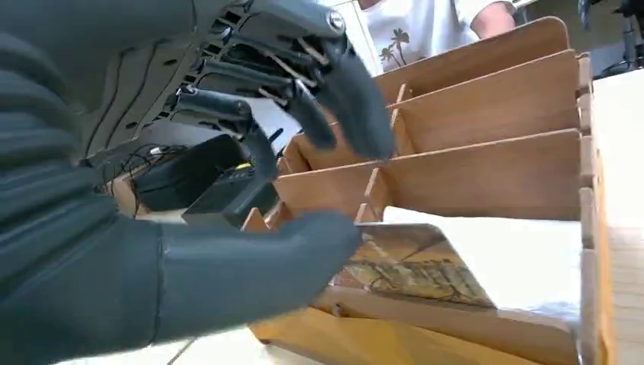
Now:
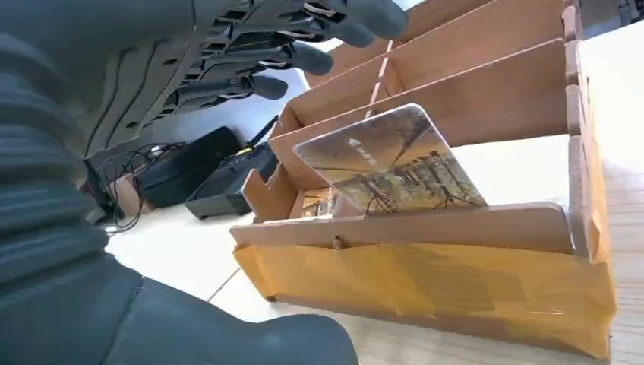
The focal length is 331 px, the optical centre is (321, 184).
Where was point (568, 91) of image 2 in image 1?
[582, 195]
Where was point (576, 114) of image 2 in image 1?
[590, 224]
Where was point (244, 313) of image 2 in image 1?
[235, 352]
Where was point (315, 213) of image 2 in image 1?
hidden
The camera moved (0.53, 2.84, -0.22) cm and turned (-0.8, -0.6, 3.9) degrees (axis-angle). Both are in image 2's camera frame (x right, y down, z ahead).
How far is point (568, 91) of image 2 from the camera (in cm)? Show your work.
Same point in image 1: (582, 195)
Lens distortion: small
With the camera's turn undone = (582, 195) rotated by (0.8, 0.6, -3.9) degrees = (588, 172)
Shift in y = 172 - 91 = 81 px
Pixels from centre = 172 - 184 = -12 px
Depth = (focal length × move down - pixels from centre × move ahead) / shift = (331 × 2.84 - (-12) × (-0.22)) / 81 = (940.04 - 2.64) / 81 = 937.4 / 81 = 11.6 cm
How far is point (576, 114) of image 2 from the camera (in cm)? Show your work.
Same point in image 1: (590, 224)
Lens distortion: small
With the camera's turn undone = (590, 224) rotated by (0.8, 0.6, -3.9) degrees = (597, 201)
Shift in y = 201 - 114 = 87 px
Pixels from centre = 201 - 184 = 17 px
Depth = (focal length × move down - pixels from centre × move ahead) / shift = (331 × 2.84 - 17 × (-0.22)) / 87 = (940.04 - (-3.74)) / 87 = 943.78 / 87 = 10.8 cm
